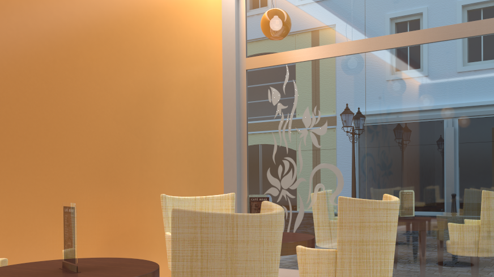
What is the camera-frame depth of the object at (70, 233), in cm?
248.7
